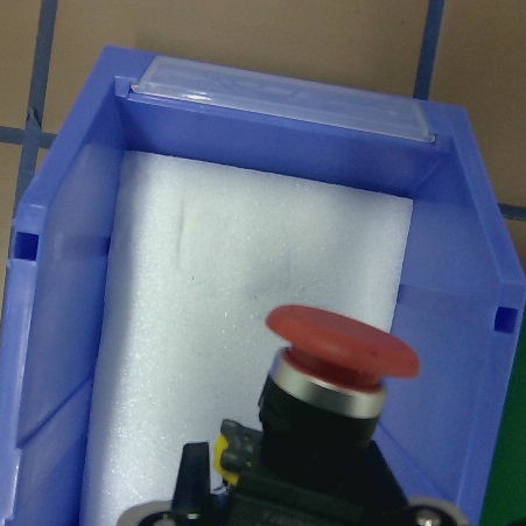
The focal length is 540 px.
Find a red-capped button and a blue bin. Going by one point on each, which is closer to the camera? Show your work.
Red-capped button: at (341, 350), depth: about 14.2 cm
Blue bin: at (411, 148), depth: about 28.4 cm
Compare the depths: 14.2 < 28.4
Closer to the camera: red-capped button
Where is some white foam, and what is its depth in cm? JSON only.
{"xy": [218, 244], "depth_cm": 31.7}
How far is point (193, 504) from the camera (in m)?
0.123
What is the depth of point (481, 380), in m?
0.221
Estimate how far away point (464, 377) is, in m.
0.233
